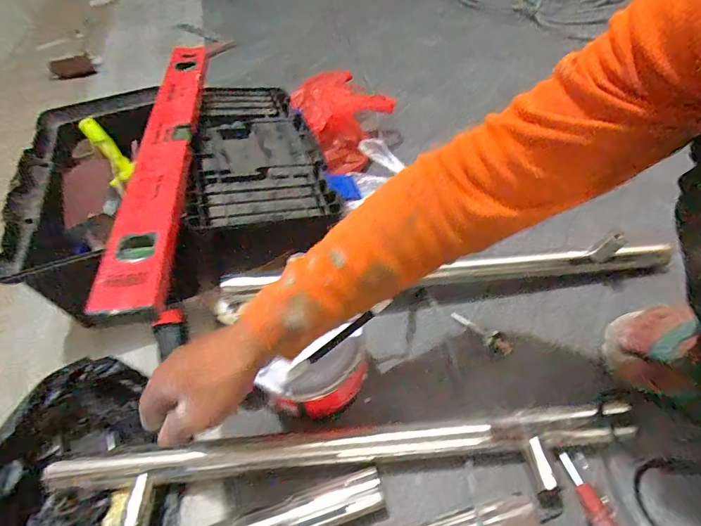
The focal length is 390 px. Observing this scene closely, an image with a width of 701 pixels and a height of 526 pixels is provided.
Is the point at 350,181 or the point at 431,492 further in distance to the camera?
the point at 350,181

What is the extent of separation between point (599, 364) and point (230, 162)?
565mm

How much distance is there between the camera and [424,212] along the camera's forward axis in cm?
30.4

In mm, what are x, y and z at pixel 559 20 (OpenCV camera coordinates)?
(607, -708, 1150)

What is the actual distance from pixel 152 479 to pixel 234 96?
0.616 m

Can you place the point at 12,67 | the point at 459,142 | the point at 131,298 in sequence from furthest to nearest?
1. the point at 12,67
2. the point at 131,298
3. the point at 459,142

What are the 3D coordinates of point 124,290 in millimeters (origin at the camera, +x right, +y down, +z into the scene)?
(-215, 26, 375)

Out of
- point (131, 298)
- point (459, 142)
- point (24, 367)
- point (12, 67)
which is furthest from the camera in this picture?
point (12, 67)

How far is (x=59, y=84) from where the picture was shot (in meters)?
1.194

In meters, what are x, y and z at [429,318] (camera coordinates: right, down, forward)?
(0.106, 0.075, 0.529)

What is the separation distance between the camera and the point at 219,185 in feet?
1.792

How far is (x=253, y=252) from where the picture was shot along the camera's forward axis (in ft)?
1.675

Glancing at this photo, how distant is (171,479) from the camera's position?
1.320 ft

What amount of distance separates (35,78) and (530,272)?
1408 mm

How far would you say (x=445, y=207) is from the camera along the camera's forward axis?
0.994 feet

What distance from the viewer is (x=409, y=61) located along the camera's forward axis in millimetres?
937

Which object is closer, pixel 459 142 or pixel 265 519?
pixel 459 142

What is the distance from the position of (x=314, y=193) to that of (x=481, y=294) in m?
0.270

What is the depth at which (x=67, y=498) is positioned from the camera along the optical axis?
1.366ft

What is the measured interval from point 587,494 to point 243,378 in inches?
14.16

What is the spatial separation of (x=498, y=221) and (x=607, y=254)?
318 millimetres

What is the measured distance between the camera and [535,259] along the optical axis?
53.1 cm
